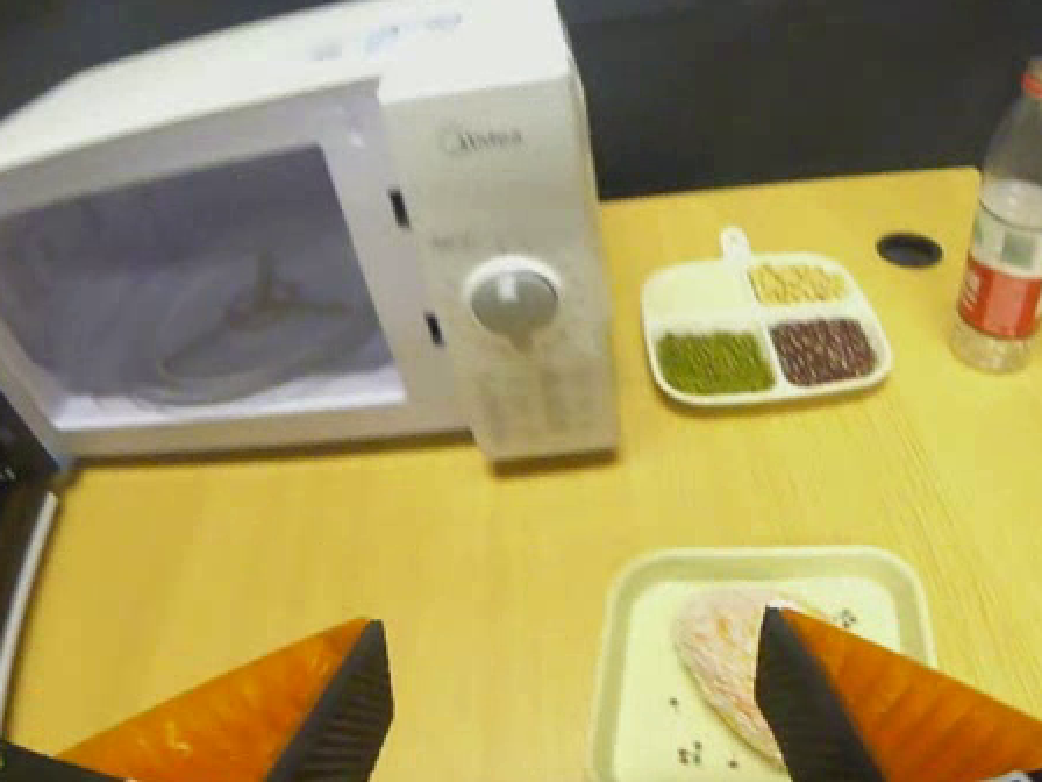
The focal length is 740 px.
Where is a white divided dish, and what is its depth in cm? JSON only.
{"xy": [705, 294], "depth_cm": 54.7}
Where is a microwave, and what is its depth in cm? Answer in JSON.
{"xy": [250, 252], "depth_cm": 57.0}
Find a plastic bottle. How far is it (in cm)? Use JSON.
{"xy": [1036, 147], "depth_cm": 35.5}
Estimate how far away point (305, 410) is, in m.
0.414
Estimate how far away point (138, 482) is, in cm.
42.9
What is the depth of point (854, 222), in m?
0.633
